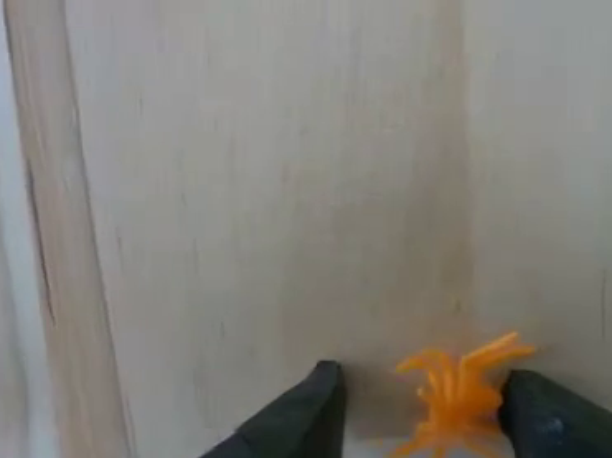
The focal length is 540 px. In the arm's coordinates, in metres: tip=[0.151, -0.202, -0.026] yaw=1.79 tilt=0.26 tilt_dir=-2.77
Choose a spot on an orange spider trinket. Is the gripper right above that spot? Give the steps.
Orange spider trinket: at (456, 401)
Going straight down, the gripper lands at: (435, 394)
Gap right in the picture: about 0.004 m
Gap up in the picture: about 0.000 m
Picture right, in the arm's axes = (cos(yaw), sin(yaw)) = (cos(1.79), sin(1.79)) = (-0.217, 0.976)
Picture up, in the arm's axes = (-sin(yaw), cos(yaw)) = (-0.976, -0.217)
Move = gap right * picture right + gap up * picture up = 0.004 * (-0.217, 0.976) + 0.000 * (-0.976, -0.217) = (-0.001, 0.004) m
New position = tip + move = (0.151, -0.202) + (-0.001, 0.004) = (0.150, -0.198) m
Length of the move = sqrt((-0.001)^2 + 0.004^2) = 0.004 m
Lined up (within 0.02 m)? 0.004 < 0.02, so yes
